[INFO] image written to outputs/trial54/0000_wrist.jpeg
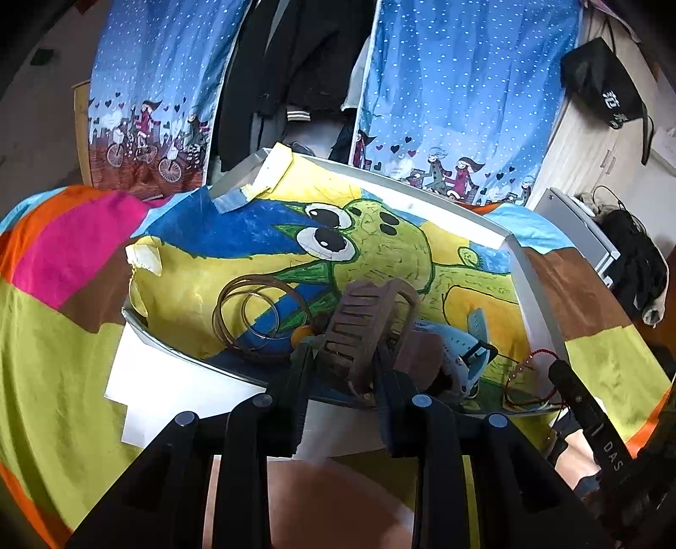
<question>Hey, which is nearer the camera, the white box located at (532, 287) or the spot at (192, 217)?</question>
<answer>the spot at (192, 217)</answer>
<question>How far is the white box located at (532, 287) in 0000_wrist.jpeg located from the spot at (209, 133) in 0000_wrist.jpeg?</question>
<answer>34.5 inches</answer>
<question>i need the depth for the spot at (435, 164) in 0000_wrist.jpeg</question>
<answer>27.5 inches</answer>
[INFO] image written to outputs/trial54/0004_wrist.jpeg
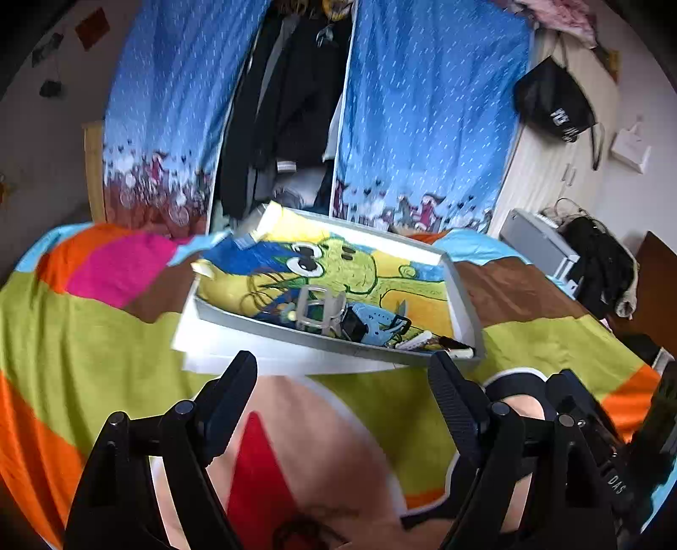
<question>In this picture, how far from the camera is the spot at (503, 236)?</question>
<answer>38.7 inches</answer>
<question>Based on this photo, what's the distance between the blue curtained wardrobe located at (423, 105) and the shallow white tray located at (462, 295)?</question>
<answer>27.8 inches</answer>
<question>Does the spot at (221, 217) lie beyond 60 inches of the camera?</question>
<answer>no</answer>
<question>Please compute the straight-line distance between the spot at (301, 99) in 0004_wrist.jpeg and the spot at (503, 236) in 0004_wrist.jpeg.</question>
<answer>38.8 inches</answer>
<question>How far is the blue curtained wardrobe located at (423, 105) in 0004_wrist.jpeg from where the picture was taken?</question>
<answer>27.2 inches</answer>
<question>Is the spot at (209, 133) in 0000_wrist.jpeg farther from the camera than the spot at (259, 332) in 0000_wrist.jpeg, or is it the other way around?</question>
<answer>the spot at (209, 133) in 0000_wrist.jpeg</answer>
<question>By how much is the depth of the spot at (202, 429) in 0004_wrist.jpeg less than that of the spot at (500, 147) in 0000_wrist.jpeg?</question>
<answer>20.6 inches</answer>
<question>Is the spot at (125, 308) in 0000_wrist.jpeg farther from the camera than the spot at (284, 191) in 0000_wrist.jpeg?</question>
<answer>no</answer>
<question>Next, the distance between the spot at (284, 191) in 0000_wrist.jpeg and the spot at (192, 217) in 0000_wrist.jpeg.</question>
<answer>4.8 inches</answer>
